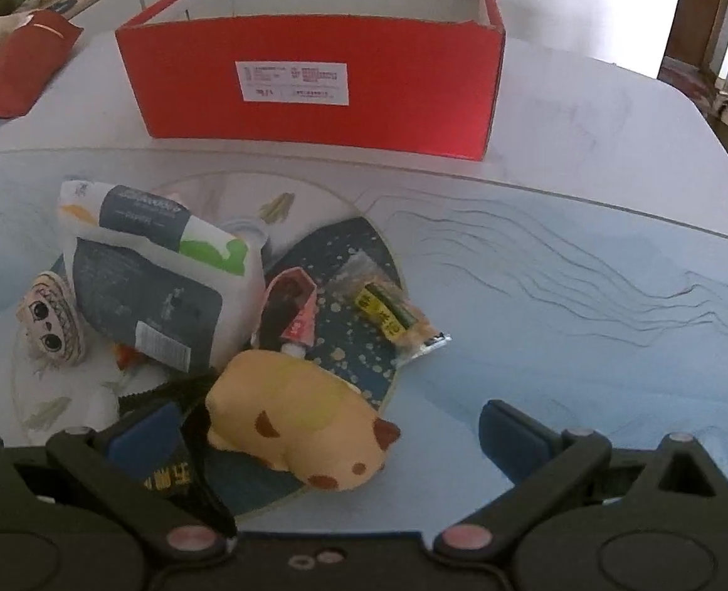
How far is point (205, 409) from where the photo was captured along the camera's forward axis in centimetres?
18.7

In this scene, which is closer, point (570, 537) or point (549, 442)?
point (570, 537)

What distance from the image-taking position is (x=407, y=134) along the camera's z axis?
0.318 metres

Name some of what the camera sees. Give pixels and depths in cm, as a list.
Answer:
- tabletop (592, 243): 27.9 cm
- open red box (316, 80): 29.2 cm
- yellow plush toy (298, 431): 16.7 cm

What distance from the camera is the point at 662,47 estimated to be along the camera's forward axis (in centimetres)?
94.1

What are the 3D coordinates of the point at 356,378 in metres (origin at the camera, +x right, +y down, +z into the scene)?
(-0.004, 0.041, 0.227)

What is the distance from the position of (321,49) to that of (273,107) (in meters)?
0.065

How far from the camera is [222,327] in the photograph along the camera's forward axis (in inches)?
7.70

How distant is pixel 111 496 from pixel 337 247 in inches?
8.89

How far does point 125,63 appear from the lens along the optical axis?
0.294 m

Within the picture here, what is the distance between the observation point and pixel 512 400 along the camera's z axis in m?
0.217

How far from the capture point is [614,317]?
0.805 feet

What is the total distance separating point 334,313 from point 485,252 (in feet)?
0.326

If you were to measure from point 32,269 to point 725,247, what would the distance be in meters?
0.519

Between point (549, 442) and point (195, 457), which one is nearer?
point (549, 442)

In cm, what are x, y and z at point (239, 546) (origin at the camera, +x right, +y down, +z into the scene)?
(-1.6, 3.3, 5.4)

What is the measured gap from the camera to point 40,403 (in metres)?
0.213

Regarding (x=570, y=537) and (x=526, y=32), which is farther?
(x=526, y=32)
